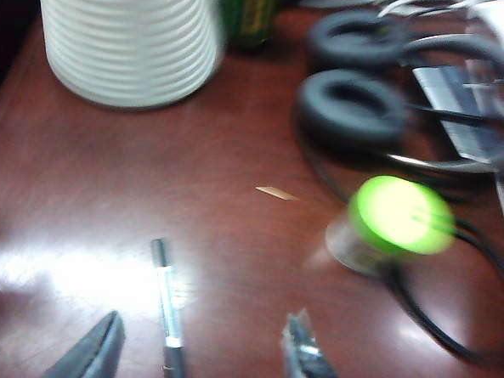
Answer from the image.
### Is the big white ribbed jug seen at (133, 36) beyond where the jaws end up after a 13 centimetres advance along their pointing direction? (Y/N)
Y.

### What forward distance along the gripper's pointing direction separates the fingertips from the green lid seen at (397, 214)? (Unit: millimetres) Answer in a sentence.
Ignoring sideways offset, the green lid seen at (397, 214) is ahead of the fingertips along the tool axis by 142 millimetres.

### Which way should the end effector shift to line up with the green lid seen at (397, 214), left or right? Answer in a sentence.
In the photo, the green lid seen at (397, 214) is found to the right of the gripper.

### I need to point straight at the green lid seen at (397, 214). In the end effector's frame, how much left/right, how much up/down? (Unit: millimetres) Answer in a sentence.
The alignment correction needed for the green lid seen at (397, 214) in the gripper frame is 111 millimetres to the right and 74 millimetres down.

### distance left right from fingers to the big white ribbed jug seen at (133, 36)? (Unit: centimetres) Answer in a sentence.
With respect to the gripper tips, the lateral displacement of the big white ribbed jug seen at (133, 36) is 7.8 centimetres to the left.

